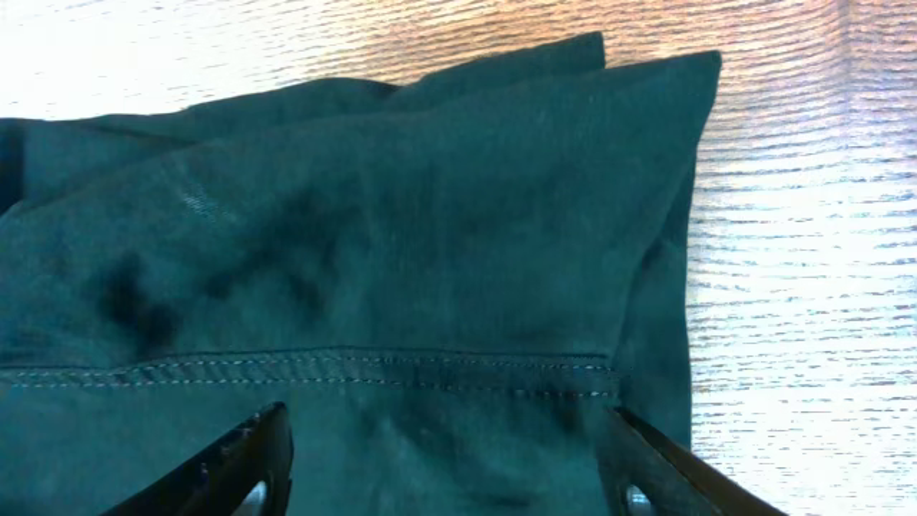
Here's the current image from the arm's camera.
I'm trying to aim at the dark cloth @ (x=377, y=252) — tell me the sideways and up/down shift. (Unit: inches) Left by 0.8 inches and up by 0.7 inches
How far ahead along the tool axis is the dark cloth @ (x=377, y=252) from the TCP in inches? About 1.8 inches
